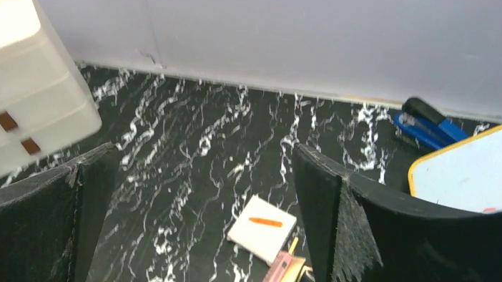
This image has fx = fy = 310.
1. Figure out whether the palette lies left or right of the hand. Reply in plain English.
Right, as far as I can tell.
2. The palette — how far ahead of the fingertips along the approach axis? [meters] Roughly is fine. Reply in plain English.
Estimated 0.09 metres.
